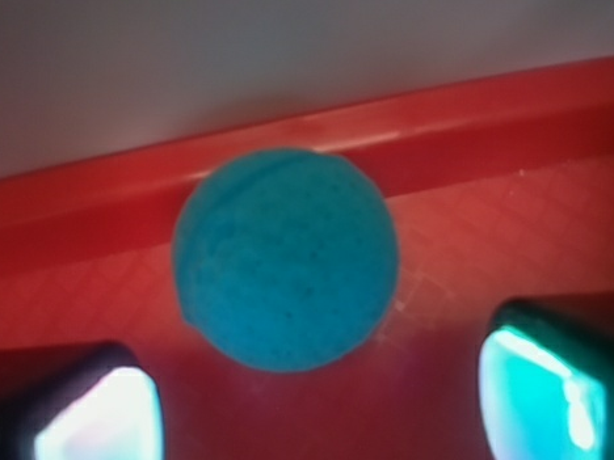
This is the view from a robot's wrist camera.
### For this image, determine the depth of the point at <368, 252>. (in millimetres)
66

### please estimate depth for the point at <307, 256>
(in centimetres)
6.3

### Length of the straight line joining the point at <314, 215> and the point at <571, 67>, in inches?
2.7

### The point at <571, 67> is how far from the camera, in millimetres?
88

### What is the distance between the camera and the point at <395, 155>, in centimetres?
9.1

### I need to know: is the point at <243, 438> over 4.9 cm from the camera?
Yes

